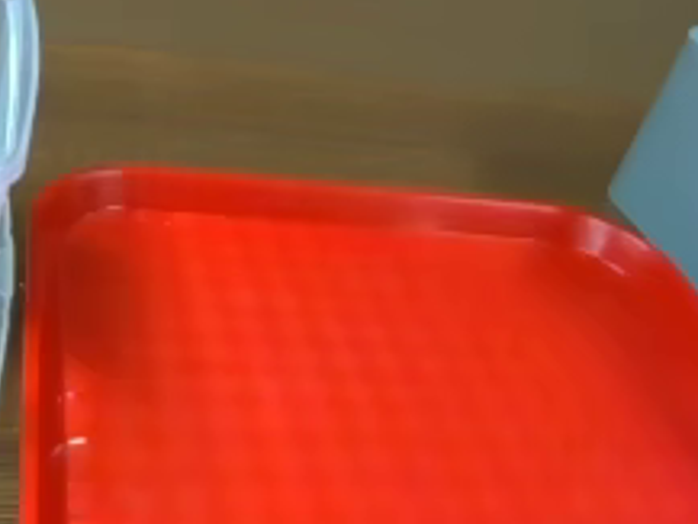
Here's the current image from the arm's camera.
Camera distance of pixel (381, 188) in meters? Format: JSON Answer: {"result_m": 0.502}
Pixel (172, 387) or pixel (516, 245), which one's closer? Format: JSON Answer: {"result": "pixel (172, 387)"}
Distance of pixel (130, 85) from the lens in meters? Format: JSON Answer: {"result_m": 0.565}
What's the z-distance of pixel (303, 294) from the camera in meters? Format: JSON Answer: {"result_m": 0.440}
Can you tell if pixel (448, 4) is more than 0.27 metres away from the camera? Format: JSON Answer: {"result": true}
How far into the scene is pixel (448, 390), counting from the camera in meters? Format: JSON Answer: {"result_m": 0.412}
